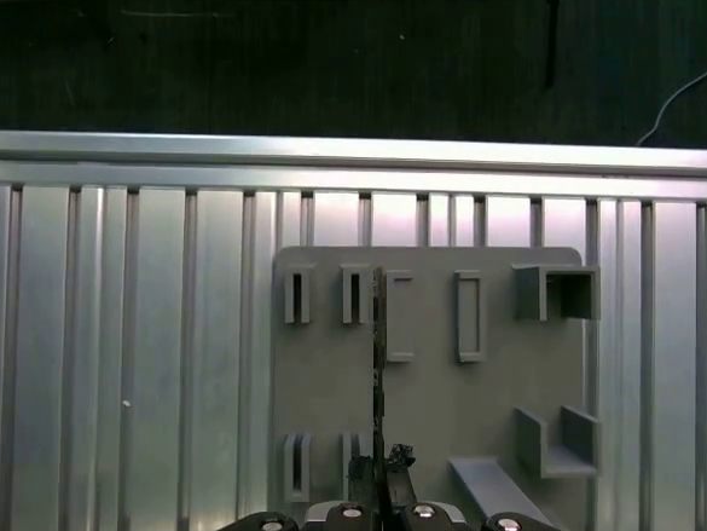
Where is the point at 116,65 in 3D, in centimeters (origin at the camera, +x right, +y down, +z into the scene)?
(-55.1, -46.4, 110.7)

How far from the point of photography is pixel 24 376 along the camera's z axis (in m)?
0.313

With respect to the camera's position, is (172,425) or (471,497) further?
(172,425)

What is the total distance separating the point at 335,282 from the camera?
319 mm

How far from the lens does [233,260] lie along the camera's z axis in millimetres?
322

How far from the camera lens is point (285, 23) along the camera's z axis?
1128mm

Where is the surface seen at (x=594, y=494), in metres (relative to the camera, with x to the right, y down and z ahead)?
(0.166, 0.158, 0.326)

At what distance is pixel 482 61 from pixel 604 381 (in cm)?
100.6

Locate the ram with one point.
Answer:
[378, 341]

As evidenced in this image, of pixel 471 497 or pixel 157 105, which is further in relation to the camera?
pixel 157 105

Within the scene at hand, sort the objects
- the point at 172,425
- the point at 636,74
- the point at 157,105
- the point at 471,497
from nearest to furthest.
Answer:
the point at 471,497
the point at 172,425
the point at 157,105
the point at 636,74

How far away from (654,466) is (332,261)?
26.4cm

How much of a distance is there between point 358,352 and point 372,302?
41 millimetres

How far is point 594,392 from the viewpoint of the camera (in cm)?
33.0

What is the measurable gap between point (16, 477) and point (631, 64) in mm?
1408

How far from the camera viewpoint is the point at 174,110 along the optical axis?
3.623ft

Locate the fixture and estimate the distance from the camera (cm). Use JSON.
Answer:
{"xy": [433, 391], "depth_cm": 31.9}

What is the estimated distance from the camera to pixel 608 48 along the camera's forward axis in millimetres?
1181

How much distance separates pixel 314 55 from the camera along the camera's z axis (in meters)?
1.127
